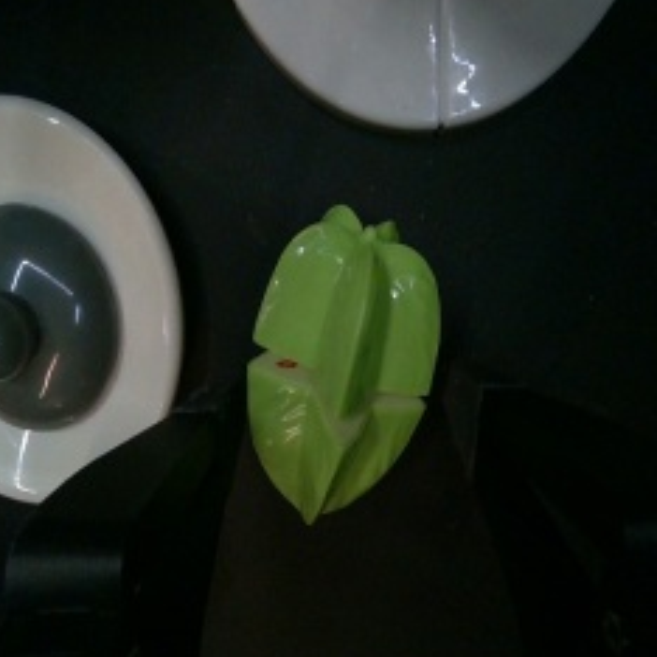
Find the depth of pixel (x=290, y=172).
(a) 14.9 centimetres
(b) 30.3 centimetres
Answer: a
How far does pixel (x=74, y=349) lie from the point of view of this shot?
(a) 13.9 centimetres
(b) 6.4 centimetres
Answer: a
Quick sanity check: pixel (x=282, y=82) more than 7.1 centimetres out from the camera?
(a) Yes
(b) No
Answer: a
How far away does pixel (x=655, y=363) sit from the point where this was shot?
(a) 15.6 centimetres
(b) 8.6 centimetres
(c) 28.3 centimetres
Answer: a
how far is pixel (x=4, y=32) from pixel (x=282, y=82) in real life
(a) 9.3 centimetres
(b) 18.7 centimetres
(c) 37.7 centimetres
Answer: a
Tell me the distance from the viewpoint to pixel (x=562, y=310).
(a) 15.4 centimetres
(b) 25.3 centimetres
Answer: a
